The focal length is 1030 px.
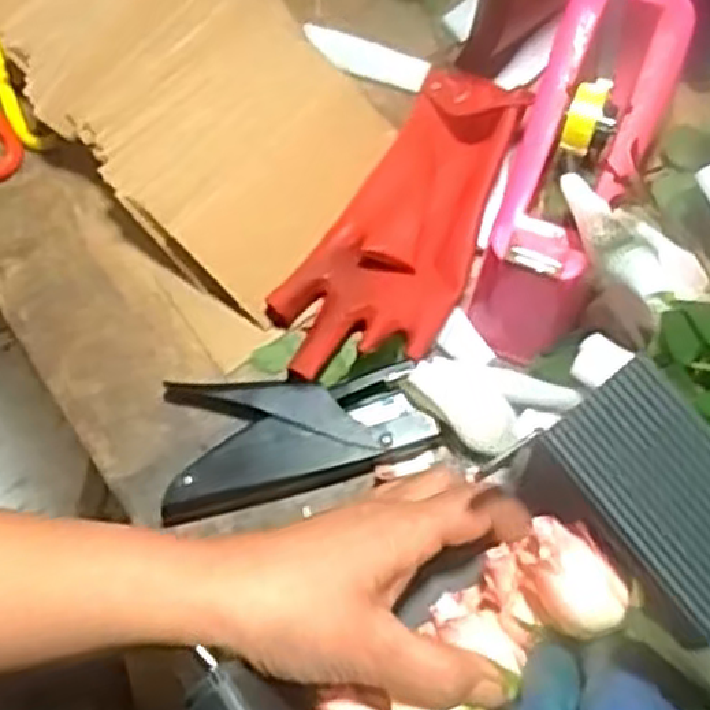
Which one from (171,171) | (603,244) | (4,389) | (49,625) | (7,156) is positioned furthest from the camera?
(4,389)

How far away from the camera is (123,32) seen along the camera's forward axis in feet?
1.980

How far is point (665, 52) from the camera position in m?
0.532

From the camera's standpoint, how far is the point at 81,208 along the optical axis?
2.118 ft

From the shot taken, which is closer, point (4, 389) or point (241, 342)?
point (241, 342)

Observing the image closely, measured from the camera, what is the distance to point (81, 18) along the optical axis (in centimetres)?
60.9

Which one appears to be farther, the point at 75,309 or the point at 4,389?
the point at 4,389

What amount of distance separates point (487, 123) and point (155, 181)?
19.7cm

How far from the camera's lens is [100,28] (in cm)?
60.5

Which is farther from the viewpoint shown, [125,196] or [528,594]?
[125,196]

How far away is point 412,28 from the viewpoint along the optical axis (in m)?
0.658

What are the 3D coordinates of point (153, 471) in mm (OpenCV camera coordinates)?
(-113, 64, 591)

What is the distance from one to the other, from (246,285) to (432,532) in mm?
218

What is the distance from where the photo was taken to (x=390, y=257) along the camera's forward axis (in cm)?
58.8

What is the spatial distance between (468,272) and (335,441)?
122mm

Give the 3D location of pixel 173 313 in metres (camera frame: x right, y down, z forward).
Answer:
(-0.108, -0.026, 0.618)

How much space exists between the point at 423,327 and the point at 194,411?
14.0 centimetres

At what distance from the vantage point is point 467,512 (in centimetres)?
43.9

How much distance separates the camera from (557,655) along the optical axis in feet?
1.407

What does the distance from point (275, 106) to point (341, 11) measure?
0.414 ft

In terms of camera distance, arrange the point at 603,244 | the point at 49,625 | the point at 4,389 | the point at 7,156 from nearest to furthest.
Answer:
the point at 49,625 < the point at 603,244 < the point at 7,156 < the point at 4,389

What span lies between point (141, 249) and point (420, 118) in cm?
19.2

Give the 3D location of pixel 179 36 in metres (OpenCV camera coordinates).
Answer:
(-0.104, -0.190, 0.598)
